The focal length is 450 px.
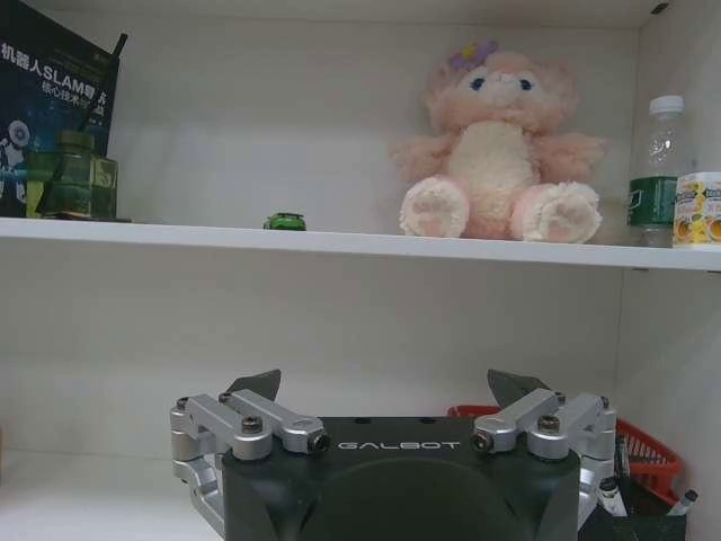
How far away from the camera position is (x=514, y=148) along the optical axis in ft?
1.688

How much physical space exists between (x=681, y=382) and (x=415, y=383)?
326 millimetres

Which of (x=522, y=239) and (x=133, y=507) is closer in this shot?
(x=522, y=239)

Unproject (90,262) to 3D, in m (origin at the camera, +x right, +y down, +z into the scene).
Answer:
(-0.408, -0.023, 0.670)

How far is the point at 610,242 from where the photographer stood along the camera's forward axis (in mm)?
563

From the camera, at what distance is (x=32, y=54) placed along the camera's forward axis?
1.746ft

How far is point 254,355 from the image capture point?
665 mm

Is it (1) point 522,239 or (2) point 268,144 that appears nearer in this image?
(1) point 522,239

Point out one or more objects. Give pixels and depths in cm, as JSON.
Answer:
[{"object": "pink plush rabbit", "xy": [492, 153], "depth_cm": 51.0}, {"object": "shelf", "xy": [338, 242], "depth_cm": 41.3}, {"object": "tiny green toy car", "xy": [284, 221], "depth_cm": 47.5}]

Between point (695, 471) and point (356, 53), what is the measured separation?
2.186ft

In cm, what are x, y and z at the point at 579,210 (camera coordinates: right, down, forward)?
(20.6, -6.3, 41.7)

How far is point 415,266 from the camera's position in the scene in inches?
25.74

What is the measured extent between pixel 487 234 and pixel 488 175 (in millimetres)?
67

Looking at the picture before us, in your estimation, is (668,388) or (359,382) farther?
(359,382)

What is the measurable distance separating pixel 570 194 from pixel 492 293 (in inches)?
9.88

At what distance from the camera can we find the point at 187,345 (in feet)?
2.195

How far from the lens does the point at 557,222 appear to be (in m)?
0.424

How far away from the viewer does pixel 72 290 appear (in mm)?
672
